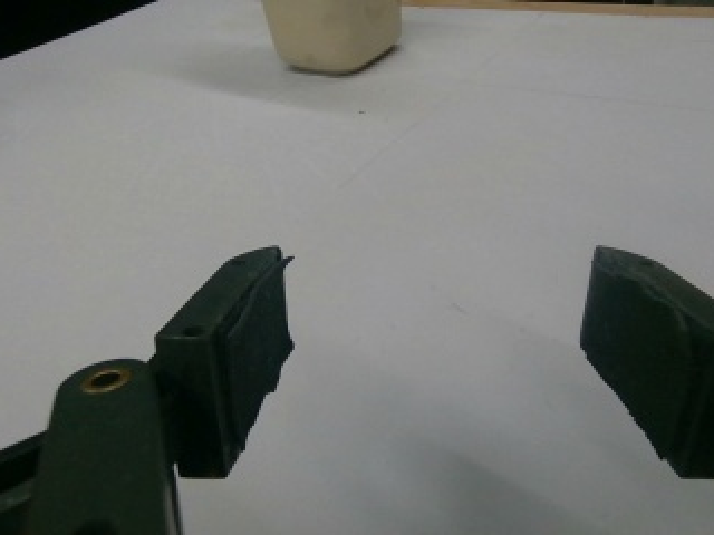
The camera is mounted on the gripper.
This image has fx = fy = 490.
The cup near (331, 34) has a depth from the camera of 32.6 centimetres.
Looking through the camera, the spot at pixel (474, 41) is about 36.2 centimetres away.
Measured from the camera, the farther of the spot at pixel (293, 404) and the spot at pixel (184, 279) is the spot at pixel (184, 279).
